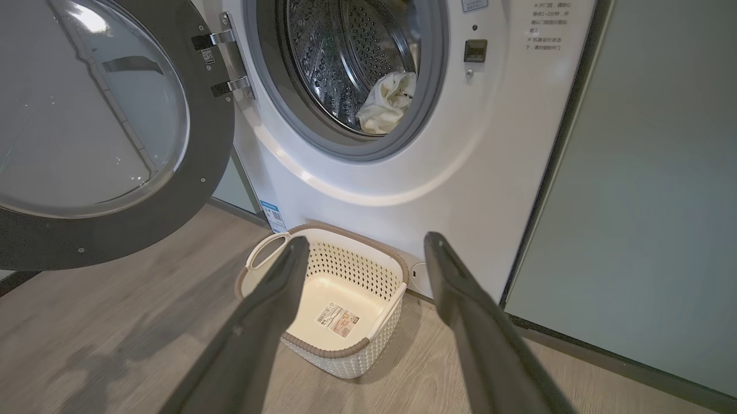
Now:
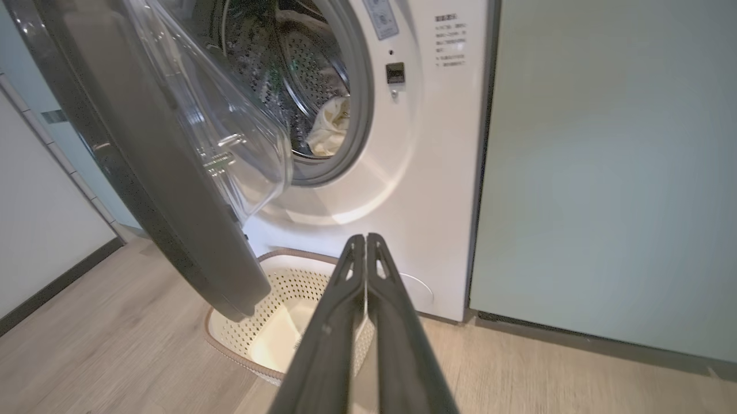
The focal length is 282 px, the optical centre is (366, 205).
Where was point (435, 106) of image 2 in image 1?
[515, 92]
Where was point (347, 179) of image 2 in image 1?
[397, 160]
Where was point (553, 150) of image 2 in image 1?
[641, 159]
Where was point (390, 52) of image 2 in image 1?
[474, 27]
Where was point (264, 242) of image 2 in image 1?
[298, 212]
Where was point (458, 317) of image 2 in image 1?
hidden
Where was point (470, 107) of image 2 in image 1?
[556, 98]
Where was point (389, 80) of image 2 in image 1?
[466, 58]
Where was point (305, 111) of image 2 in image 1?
[356, 85]
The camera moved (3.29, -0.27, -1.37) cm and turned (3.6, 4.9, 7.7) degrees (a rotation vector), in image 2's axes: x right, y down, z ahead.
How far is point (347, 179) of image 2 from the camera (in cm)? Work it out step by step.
Match in image 1: (397, 160)
Lens distortion: small
Without the rotation = (397, 160) rotated by (-3.6, -4.9, -7.7) degrees = (368, 176)
Shift in x = 368 − 347 = 21 px
Pixels from centre = 368 − 366 = 2 px
Depth = (focal length × move right − pixels from centre × move ahead) ÷ shift = (282 × 3.29 − 2 × (-1.37)) ÷ 21 = (927.78 − (-2.74)) ÷ 21 = 930.52 ÷ 21 = 44.3 cm
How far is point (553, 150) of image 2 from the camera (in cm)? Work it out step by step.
Match in image 1: (641, 159)
Lens distortion: too large to triangulate
Depth by eye ≈ 29.5 cm
